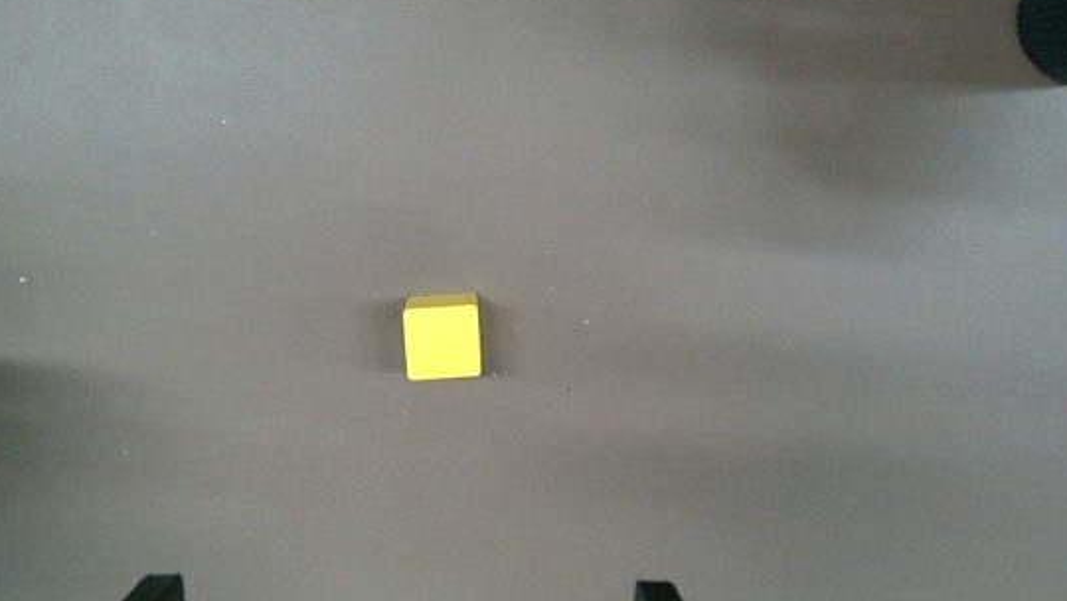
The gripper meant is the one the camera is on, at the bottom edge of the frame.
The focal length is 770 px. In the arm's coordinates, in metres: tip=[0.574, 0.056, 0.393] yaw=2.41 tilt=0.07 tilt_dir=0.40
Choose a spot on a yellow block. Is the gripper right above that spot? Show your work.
Yellow block: at (443, 323)
Where the gripper would land: (460, 318)
Error right in the image ≈ -0.012 m
Error up in the image ≈ -0.003 m
Image right, in the arm's axes = (cos(yaw), sin(yaw)) = (cos(2.41), sin(2.41)) = (-0.744, 0.668)
Image up, in the arm's axes = (-sin(yaw), cos(yaw)) = (-0.668, -0.744)
Move = error right × image right + error up × image up = -0.012 × (-0.744, 0.668) + (-0.003) × (-0.668, -0.744) = (0.011, -0.006) m
Goal = tip + move = (0.574, 0.056) + (0.011, -0.006) = (0.585, 0.050) m
Length of the move = √(0.011² + (-0.006)²) = 0.013 m
Lined up (within 0.02 m)? 0.013 < 0.02, so yes
